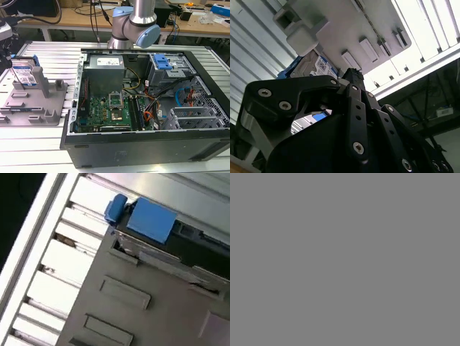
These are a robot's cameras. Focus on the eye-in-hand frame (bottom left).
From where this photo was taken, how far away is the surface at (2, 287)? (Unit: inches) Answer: approximately 13.8 inches
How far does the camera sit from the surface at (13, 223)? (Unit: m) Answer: approximately 1.212 metres
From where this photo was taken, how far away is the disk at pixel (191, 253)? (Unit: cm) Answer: approximately 18.2 centimetres
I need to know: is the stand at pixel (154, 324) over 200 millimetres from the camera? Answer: yes
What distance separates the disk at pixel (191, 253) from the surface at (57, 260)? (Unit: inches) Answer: approximately 7.9 inches
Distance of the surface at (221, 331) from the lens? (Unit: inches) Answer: approximately 9.8 inches
